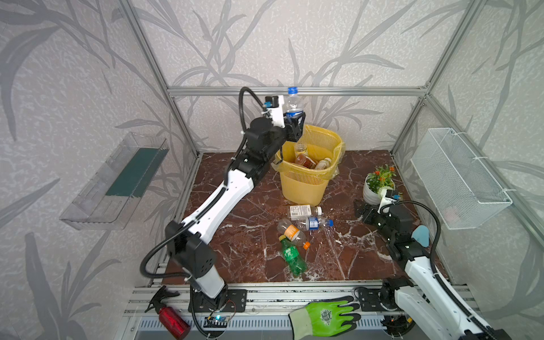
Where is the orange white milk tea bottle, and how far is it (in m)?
(323, 164), 0.931 m
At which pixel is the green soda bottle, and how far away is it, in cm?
(298, 267), 77.3 cm
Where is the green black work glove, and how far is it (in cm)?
(323, 318), 70.5 cm
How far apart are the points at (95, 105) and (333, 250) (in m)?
0.964
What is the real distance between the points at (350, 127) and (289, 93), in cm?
60.8
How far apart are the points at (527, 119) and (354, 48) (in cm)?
59.6
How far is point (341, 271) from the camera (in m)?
0.820
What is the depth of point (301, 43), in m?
0.832
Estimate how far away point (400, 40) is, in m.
0.822
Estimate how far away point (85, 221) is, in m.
0.602
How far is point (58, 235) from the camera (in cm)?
52.6
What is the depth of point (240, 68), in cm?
90.2
